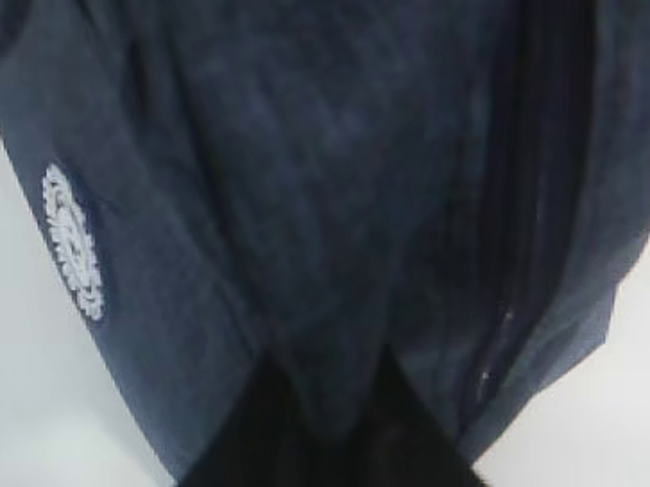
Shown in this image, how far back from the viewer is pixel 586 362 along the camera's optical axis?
0.253 meters

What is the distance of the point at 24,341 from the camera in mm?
246

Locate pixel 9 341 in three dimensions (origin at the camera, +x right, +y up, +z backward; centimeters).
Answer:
(-8.7, -2.7, -24.6)

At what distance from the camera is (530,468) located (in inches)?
9.67

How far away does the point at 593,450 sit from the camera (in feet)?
0.812

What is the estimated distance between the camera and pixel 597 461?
0.247 m

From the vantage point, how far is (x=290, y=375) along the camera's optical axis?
10.5 cm

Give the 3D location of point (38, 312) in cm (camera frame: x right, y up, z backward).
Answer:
(-8.0, -1.9, -24.8)

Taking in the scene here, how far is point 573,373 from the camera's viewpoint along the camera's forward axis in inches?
9.95

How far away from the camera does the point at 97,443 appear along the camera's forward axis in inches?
9.44

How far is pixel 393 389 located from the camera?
10.3 centimetres
